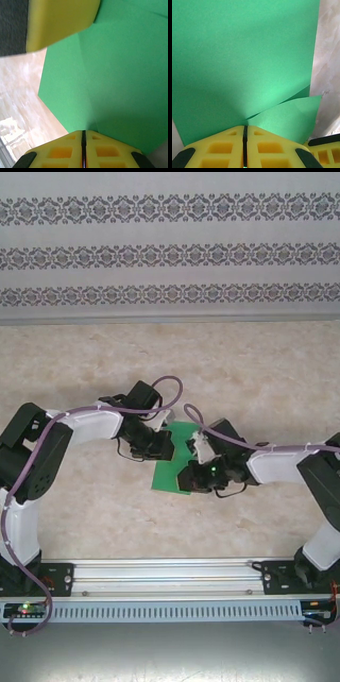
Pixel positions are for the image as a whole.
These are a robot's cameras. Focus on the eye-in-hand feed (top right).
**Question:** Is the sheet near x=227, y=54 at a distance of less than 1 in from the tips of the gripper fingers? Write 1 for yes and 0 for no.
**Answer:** 0

